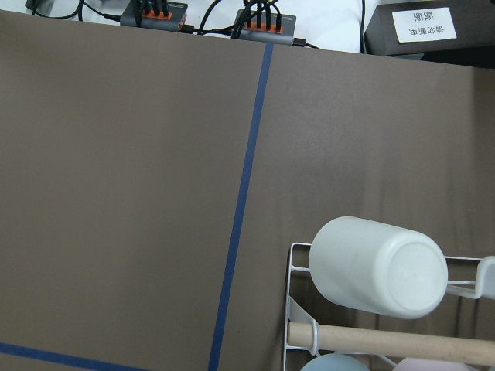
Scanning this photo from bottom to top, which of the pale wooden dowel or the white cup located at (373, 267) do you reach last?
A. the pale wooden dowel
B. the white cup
B. the white cup
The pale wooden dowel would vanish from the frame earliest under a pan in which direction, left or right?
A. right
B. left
B. left
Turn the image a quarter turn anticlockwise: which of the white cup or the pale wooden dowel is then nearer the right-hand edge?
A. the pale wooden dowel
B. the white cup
A. the pale wooden dowel
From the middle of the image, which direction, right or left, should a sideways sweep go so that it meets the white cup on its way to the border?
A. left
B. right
B. right
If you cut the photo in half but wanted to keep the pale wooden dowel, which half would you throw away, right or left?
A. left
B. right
A. left
